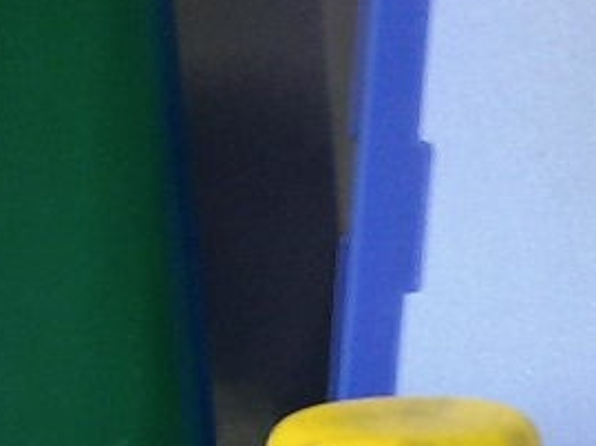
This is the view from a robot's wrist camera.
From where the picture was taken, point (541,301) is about 32 cm away.
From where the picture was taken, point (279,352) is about 34 cm away.
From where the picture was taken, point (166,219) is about 27 cm away.
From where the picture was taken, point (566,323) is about 32 cm away.
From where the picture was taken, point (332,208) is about 34 cm away.
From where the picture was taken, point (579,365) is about 32 cm away.
